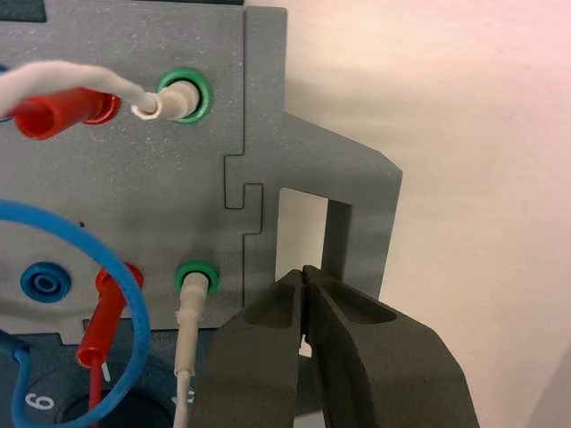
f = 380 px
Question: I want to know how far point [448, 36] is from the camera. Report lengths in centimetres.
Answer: 17.3 cm

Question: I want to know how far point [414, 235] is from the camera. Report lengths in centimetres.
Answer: 22.0 cm

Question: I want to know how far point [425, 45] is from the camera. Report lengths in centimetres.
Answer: 17.5 cm

